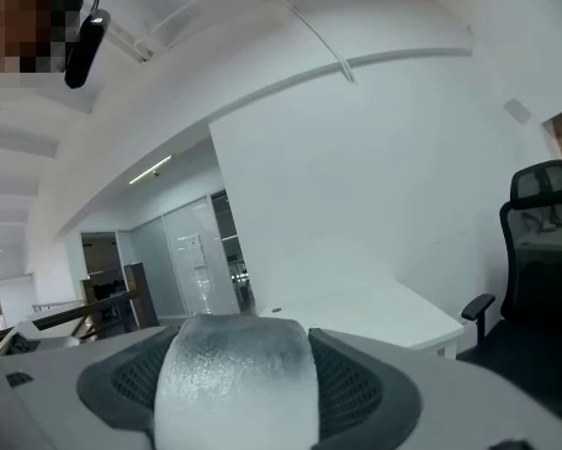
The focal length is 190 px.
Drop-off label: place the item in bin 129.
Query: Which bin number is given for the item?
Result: Bin 129
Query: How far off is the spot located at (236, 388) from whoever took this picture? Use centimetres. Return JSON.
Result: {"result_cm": 6}
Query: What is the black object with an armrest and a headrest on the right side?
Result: An office chair
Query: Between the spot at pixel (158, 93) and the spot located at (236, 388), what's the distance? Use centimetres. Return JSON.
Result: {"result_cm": 225}
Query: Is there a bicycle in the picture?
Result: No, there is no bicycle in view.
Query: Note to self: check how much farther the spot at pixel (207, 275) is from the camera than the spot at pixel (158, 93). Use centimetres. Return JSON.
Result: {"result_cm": 250}
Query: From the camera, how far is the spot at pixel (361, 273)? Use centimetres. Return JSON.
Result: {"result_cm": 111}
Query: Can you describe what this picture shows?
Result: A wide-angle view of an office with white walls, a white desk, a black chair, glass partitions, and a rounded pale object between dark textured pieces in the foreground.
